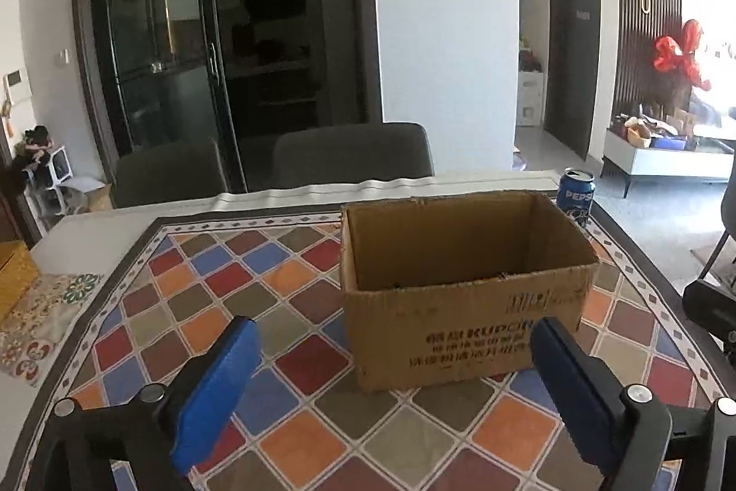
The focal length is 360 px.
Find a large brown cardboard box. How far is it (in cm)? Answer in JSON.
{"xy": [423, 257], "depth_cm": 43.1}
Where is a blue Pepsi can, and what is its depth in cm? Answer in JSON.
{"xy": [575, 191], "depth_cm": 52.2}
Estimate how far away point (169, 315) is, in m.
0.446
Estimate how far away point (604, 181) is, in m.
2.373
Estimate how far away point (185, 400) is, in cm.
7.1
